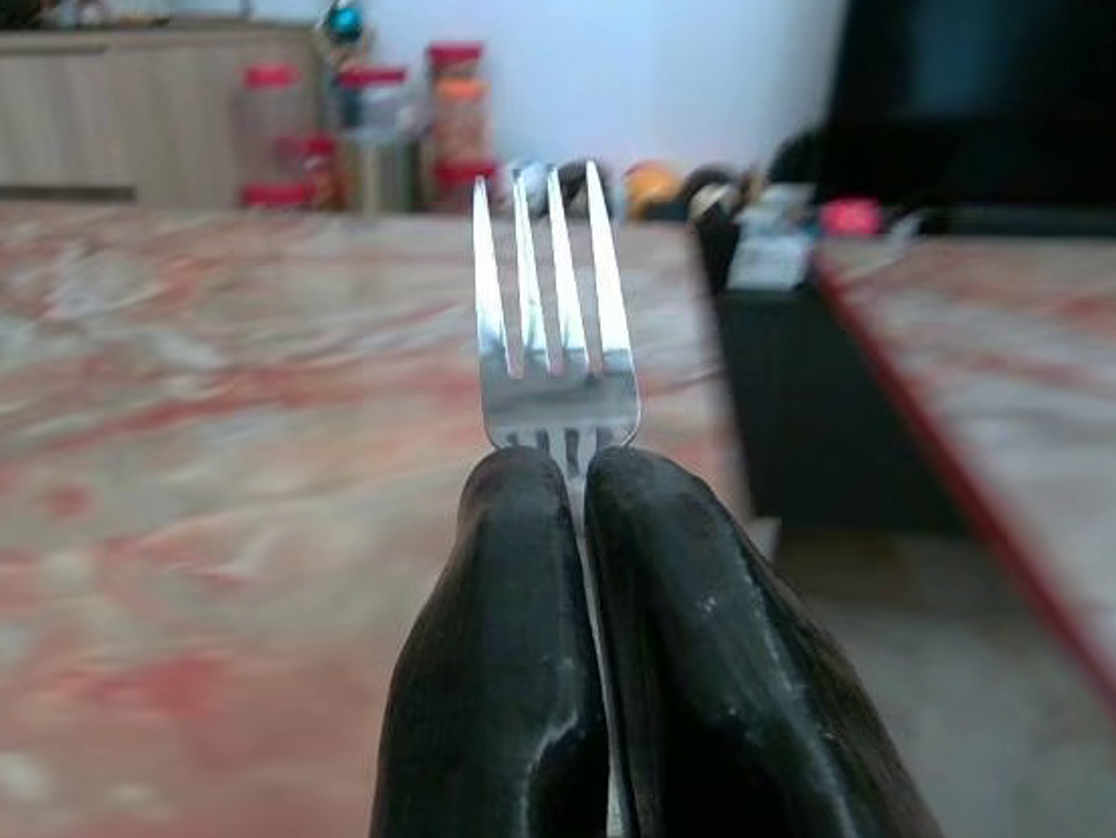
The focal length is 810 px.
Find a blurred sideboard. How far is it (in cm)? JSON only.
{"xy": [67, 107], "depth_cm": 94.4}
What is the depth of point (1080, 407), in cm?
38.2
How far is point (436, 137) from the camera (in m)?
1.26
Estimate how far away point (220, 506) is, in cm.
32.1
